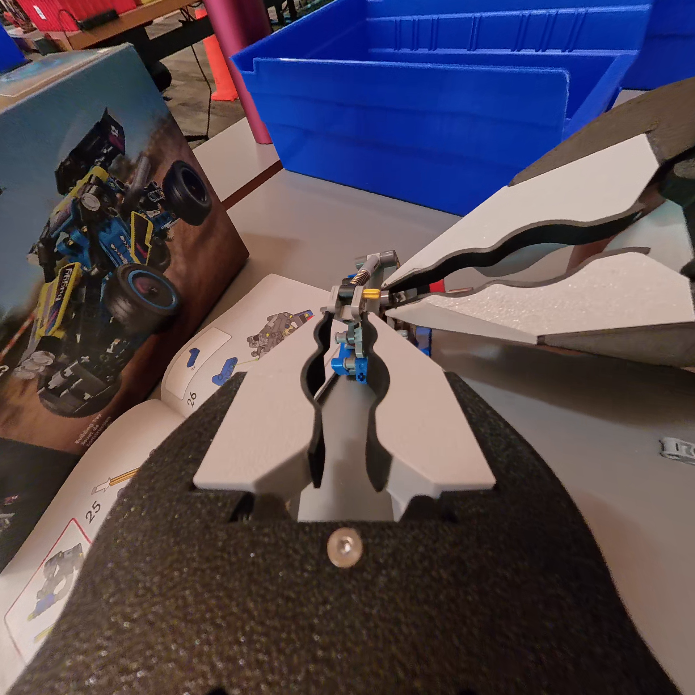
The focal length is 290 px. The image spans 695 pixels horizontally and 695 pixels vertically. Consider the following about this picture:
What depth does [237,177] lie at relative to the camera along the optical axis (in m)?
0.357

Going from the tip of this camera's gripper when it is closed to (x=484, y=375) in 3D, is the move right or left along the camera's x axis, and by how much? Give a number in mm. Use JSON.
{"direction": "right", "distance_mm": 83}

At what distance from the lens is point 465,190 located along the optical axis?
0.234m

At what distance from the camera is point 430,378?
94 millimetres

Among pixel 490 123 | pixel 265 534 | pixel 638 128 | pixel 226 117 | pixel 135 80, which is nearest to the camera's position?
pixel 265 534

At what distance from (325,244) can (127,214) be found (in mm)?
146

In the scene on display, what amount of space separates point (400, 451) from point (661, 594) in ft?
0.465

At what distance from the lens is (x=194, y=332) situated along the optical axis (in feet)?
0.760

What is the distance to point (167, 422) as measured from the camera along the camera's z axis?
0.181 meters

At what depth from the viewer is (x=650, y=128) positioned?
0.096 metres

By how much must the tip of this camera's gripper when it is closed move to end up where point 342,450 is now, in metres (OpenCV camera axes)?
(-0.003, 0.073, 0.014)

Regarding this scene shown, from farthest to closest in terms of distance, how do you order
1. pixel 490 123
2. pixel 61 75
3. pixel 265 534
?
pixel 490 123
pixel 61 75
pixel 265 534

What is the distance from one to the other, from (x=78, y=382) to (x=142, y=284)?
66 mm

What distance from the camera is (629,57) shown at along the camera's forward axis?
249mm

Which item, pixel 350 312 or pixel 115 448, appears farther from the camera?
pixel 115 448

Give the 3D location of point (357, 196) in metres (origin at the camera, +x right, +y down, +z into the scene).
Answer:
(0.010, -0.153, 0.296)

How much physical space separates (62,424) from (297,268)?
184 millimetres

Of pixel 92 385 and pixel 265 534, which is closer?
pixel 265 534

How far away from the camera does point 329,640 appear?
0.040 m

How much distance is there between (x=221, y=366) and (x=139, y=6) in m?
1.663

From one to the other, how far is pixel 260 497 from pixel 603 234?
5.51 inches

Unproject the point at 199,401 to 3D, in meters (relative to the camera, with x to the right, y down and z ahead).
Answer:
(-0.094, 0.034, 0.184)

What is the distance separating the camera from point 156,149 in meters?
0.172

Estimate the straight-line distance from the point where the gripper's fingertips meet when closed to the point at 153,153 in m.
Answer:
0.153

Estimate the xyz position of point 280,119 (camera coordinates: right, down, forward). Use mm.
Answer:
(-66, -225, 287)

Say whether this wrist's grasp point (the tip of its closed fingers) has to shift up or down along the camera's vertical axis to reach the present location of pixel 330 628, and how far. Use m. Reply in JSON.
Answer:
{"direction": "down", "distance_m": 0.054}

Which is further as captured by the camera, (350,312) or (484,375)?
(484,375)
